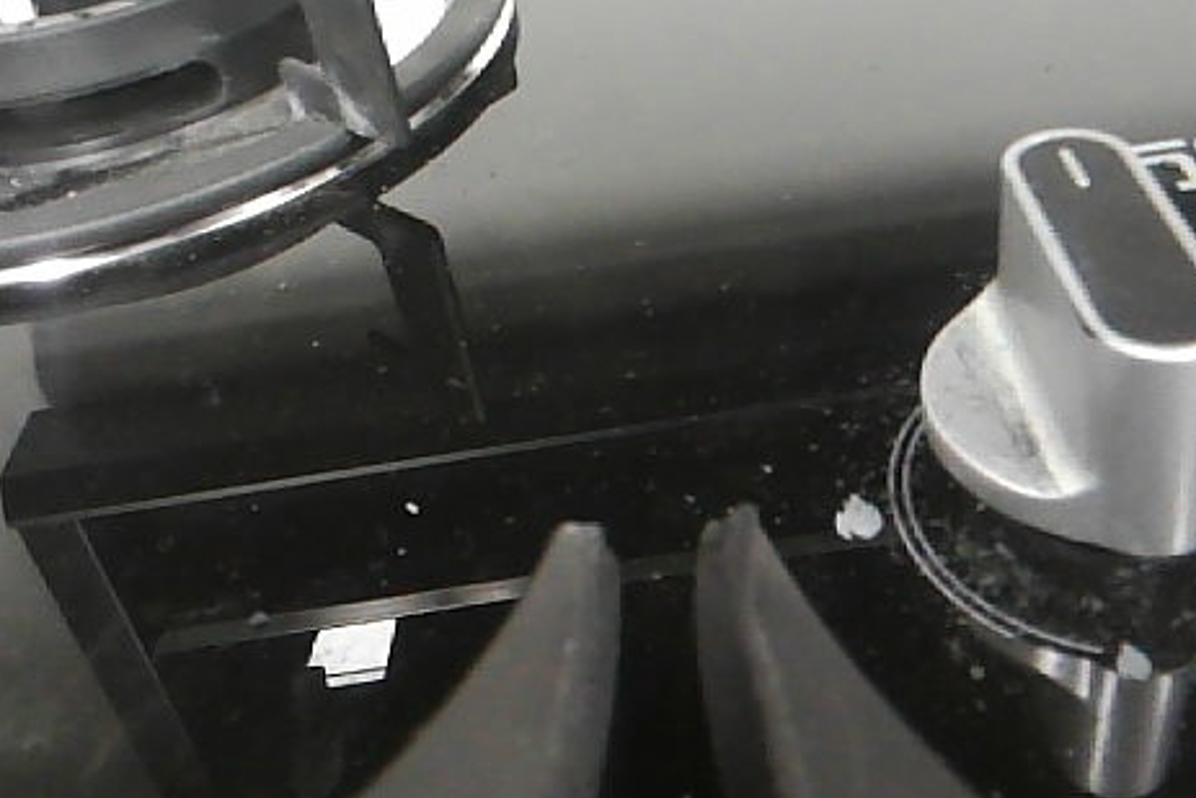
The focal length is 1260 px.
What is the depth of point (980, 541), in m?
0.159
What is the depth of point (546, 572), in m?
0.078
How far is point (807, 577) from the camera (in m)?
0.158
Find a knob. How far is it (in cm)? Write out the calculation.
Position in the image: (1106, 404)
Edges: (1057, 534), (1180, 219)
Size in the image = √((1180 - 1057)² + (534 - 219)²) = 338 px
Real size ≈ 3.7 cm
Depth = focal length · real size / size in the image = 1260 · 3.7 / 338 = 13.8 cm
